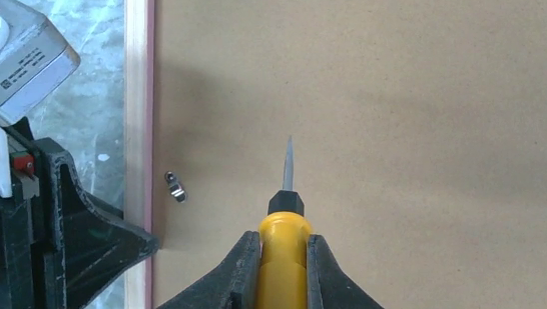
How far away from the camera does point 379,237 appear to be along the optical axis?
0.291m

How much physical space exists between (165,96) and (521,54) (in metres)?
0.234

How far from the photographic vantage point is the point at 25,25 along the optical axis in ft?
0.566

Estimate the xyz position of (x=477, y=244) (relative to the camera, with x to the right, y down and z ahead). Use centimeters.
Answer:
(14.0, 6.2, 28.5)

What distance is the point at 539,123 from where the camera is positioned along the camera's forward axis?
27.3 centimetres

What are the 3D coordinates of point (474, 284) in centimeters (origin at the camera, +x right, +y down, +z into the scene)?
(14.1, 9.1, 29.0)

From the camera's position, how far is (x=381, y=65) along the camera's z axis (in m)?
0.281

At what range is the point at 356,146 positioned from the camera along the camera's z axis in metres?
0.287

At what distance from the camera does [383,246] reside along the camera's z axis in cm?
29.2

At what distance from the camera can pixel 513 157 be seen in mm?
276

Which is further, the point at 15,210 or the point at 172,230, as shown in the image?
the point at 172,230

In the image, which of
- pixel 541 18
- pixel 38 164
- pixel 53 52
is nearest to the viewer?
pixel 53 52

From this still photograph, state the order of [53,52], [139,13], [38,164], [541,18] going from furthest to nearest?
1. [139,13]
2. [541,18]
3. [38,164]
4. [53,52]

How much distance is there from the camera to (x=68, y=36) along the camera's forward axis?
315 mm

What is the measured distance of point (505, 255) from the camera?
0.285m

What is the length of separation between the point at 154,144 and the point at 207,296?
0.769 feet

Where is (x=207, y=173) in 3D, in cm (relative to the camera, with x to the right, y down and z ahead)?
(-4.4, 1.3, 30.2)

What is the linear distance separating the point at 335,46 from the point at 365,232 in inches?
4.93

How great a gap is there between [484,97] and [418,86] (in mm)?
43

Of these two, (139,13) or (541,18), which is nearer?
(541,18)

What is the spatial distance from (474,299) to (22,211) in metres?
0.280

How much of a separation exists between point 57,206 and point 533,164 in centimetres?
28.3

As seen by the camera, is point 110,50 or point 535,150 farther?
point 110,50
